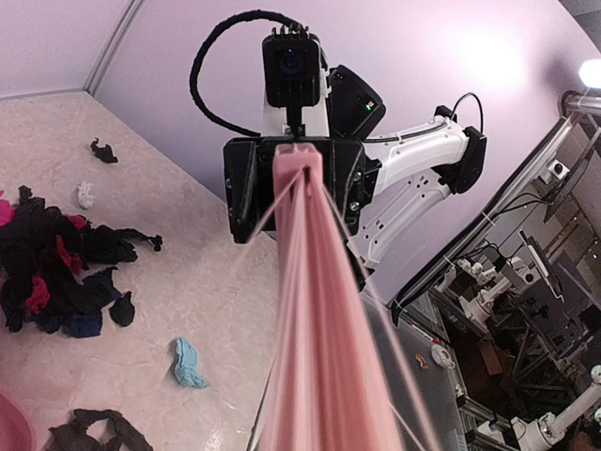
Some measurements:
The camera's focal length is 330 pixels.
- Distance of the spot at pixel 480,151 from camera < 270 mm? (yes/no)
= No.
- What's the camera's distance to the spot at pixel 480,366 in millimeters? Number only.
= 2539
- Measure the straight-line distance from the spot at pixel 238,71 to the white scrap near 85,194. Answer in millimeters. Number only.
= 433
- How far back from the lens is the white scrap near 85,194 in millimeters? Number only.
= 440
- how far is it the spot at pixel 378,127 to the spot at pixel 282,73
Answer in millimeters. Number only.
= 561
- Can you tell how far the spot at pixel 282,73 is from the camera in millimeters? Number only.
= 190
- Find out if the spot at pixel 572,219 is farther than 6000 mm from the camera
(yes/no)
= No.
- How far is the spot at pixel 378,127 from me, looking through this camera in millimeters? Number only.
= 704
